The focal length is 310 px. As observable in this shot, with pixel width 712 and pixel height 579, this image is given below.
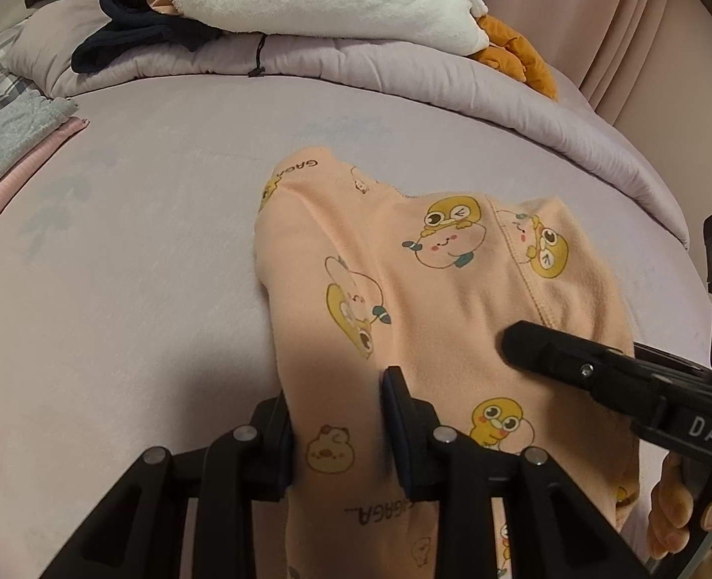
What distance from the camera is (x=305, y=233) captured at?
12.3 centimetres

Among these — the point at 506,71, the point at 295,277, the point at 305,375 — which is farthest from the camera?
the point at 506,71

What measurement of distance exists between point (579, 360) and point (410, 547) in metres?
0.09

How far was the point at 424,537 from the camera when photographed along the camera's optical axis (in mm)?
84

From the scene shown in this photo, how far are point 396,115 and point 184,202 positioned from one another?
0.856ft

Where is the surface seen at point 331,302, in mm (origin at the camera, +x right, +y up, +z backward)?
(-8, -4, -105)

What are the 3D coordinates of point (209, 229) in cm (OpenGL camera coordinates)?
(-8.9, 3.7, -17.2)

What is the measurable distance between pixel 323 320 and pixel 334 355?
0.50 inches

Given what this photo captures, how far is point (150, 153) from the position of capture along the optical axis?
0.21 meters

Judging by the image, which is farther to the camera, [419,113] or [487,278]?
[419,113]

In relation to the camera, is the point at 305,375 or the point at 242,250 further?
the point at 242,250

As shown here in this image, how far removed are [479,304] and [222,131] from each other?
0.26 metres

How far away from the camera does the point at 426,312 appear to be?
0.442ft

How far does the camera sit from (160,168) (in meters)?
0.20

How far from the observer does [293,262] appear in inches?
4.44

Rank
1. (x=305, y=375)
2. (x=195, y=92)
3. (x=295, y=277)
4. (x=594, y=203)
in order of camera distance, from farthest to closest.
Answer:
(x=594, y=203), (x=195, y=92), (x=295, y=277), (x=305, y=375)

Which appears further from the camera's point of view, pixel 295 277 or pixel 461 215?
pixel 461 215

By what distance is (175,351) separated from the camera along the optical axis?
126 mm

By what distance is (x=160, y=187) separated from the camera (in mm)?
186

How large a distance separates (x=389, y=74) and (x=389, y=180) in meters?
0.23

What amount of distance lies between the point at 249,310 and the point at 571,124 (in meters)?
0.53

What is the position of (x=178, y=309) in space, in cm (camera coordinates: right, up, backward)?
(-9.0, -0.9, -13.8)

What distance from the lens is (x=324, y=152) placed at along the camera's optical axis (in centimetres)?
15.8
